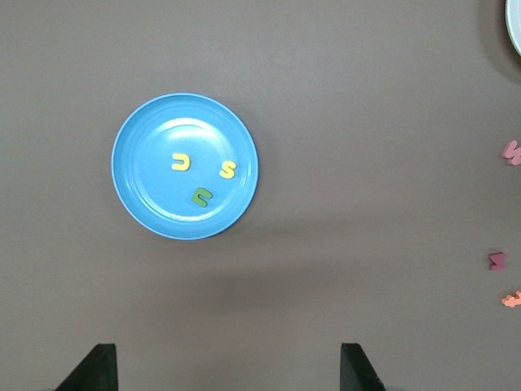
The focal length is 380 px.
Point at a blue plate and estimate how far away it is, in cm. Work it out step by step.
Pixel: (184, 157)
Edges: (112, 166), (258, 166)
Size in pixels = 258 − 112 = 146 px
Physical size ≈ 19.6 cm
Depth = focal length × physical size / size in pixels = 380 × 19.6 / 146 = 51.0 cm
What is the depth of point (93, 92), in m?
0.514
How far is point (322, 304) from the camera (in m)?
0.569
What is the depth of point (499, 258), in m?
0.554
